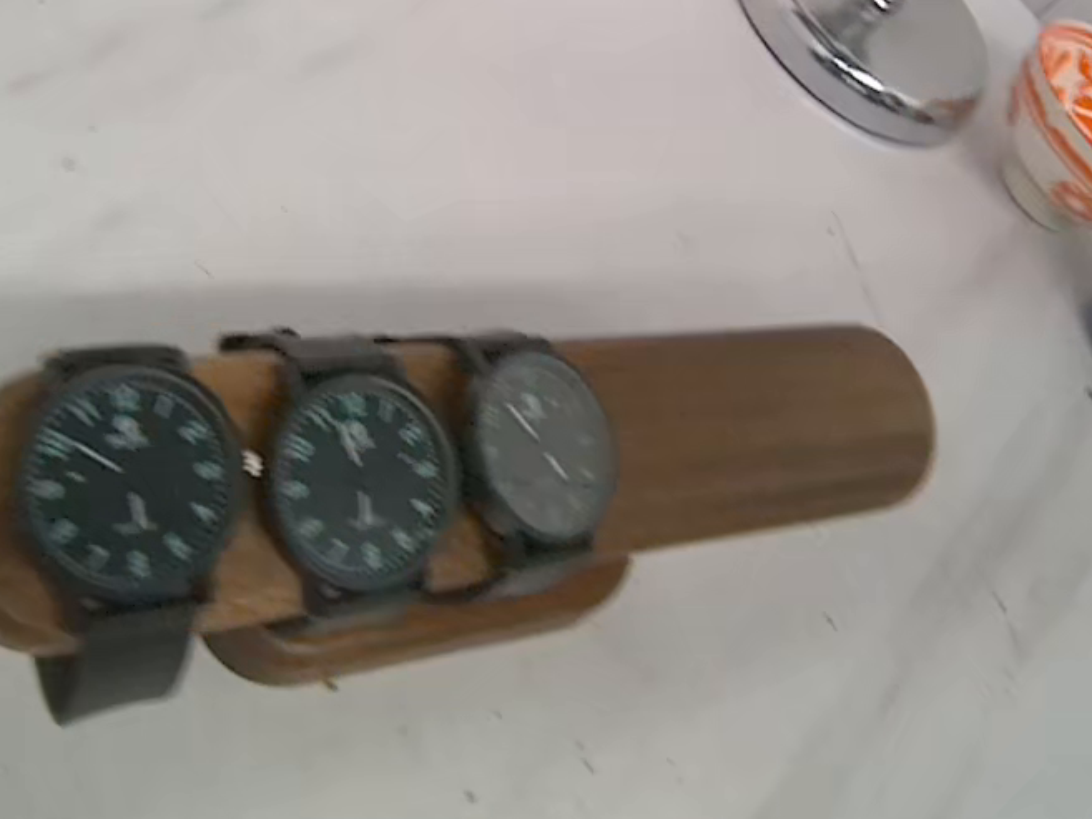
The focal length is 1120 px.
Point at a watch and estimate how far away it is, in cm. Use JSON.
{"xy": [125, 497], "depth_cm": 18.8}
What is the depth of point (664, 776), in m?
0.310
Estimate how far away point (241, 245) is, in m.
0.335
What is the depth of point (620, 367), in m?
0.261
